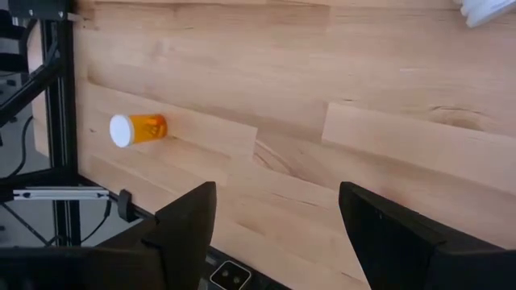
1. Find the left/right offset of the white bottle located at x=477, y=14 relative to the tips of the gripper.
A) right 142 mm
B) left 142 mm
A)
2. Tell me the distance from the camera to the white bottle located at x=477, y=14.
A) 179 mm
B) 81 mm
C) 120 mm
D) 266 mm
A)
3. In the image seen by the wrist camera, must the arm shift upward or downward to aim at the white bottle located at x=477, y=14?
A) down
B) up
B)
